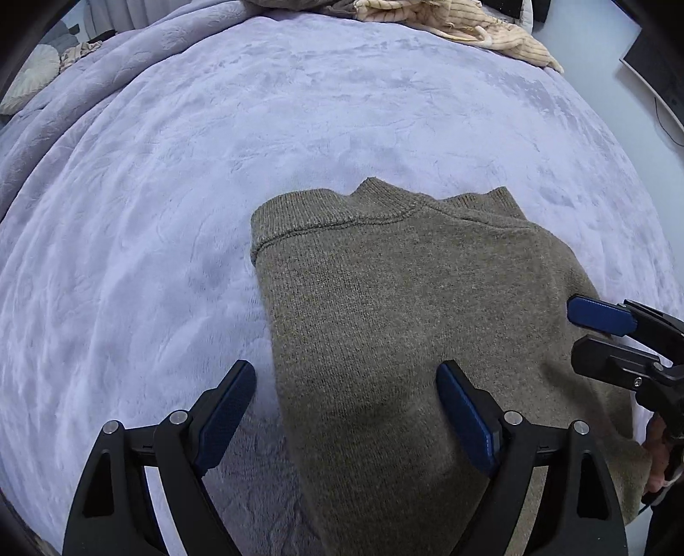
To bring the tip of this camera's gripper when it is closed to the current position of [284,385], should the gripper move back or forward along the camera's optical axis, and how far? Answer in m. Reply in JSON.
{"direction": "back", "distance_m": 0.034}

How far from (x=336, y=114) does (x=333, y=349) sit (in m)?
0.186

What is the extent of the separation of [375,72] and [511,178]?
18.3 cm

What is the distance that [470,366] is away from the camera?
106 mm

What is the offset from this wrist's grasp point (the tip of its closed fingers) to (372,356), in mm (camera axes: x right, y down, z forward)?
(11, -10, -30)

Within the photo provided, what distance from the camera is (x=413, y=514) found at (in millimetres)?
76

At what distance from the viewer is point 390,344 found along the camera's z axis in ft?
0.341

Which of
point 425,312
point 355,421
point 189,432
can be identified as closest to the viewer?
point 189,432

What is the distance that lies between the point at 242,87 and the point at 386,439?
0.301 m

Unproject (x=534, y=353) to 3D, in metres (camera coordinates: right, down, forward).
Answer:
(0.099, 0.032, 0.109)

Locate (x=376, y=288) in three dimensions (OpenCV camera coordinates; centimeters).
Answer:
(1.4, -0.2, 11.2)

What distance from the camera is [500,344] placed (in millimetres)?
110

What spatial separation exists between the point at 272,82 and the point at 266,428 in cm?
28.5

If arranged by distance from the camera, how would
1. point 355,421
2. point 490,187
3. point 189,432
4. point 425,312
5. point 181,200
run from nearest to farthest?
1. point 189,432
2. point 355,421
3. point 425,312
4. point 181,200
5. point 490,187

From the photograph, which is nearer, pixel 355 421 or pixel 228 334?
pixel 355 421

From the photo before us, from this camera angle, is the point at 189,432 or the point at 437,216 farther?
the point at 437,216

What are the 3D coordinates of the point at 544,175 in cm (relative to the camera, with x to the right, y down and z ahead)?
(20.6, -12.1, 19.3)

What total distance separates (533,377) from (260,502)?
0.150 m

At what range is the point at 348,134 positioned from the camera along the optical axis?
0.173 metres

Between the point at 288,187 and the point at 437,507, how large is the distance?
18.8cm

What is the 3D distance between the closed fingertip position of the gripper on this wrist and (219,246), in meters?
0.094

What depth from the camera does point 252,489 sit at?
3.69 inches

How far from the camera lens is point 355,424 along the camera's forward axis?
9.1 cm

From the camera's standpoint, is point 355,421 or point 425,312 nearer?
point 355,421

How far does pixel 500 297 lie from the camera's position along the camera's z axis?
118 mm

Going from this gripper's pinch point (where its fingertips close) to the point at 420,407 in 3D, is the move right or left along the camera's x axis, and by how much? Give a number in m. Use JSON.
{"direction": "right", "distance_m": 0.031}

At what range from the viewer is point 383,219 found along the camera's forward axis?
0.124m
